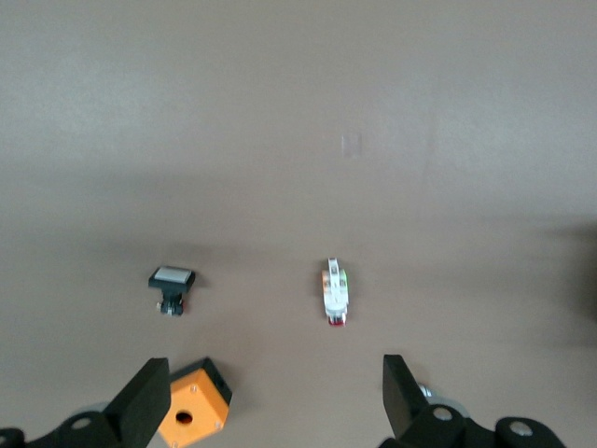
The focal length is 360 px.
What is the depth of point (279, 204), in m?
0.455
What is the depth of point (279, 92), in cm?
42.6
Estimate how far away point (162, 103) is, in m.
0.429
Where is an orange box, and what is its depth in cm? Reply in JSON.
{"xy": [188, 404], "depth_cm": 44.6}
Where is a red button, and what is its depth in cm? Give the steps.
Location: (335, 295)
Edge pixels: (335, 259), (335, 325)
Apparent size = 325 − 259 = 66 px
Real size ≈ 8.4 cm
Distance = focal length × real size ÷ apparent size = 360 × 8.4 ÷ 66 = 45.8 cm
